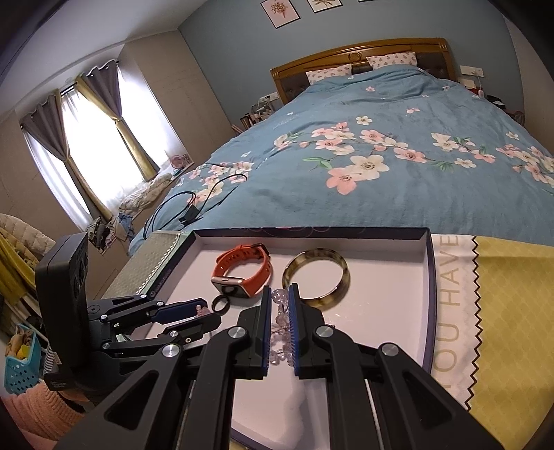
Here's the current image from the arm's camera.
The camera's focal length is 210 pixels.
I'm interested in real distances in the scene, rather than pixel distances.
The distance of point (174, 260) from point (446, 164) is about 55.4 cm.
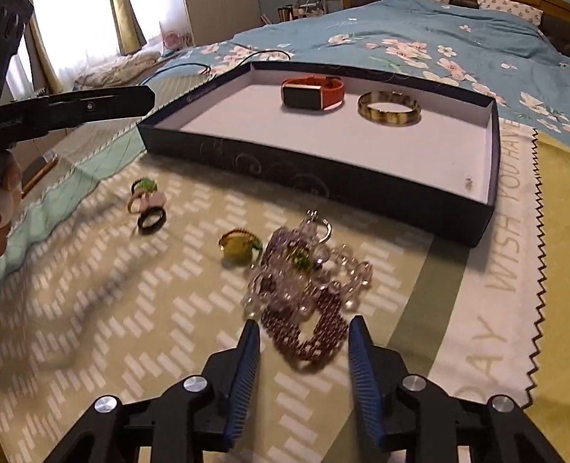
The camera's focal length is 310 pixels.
The distance of point (212, 177) from point (304, 114) is about 11.4 cm.
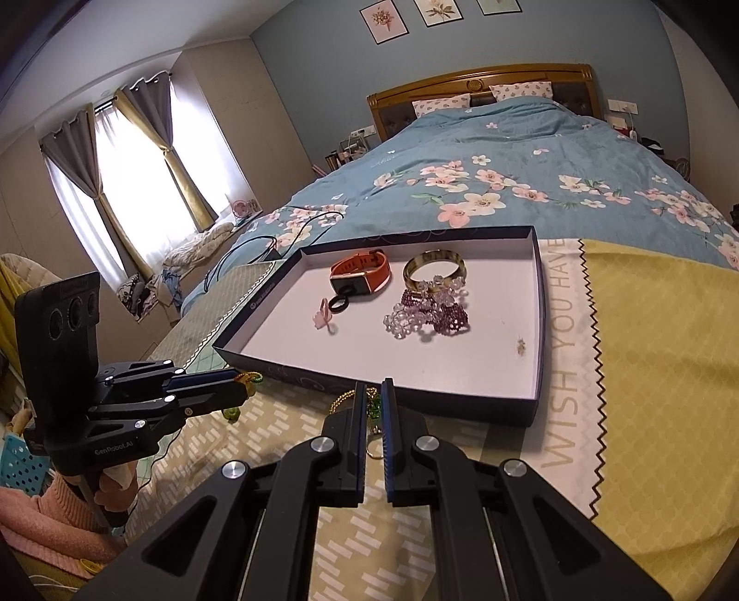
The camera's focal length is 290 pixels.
The distance of point (565, 495) from point (526, 409) is about 5.5 cm.
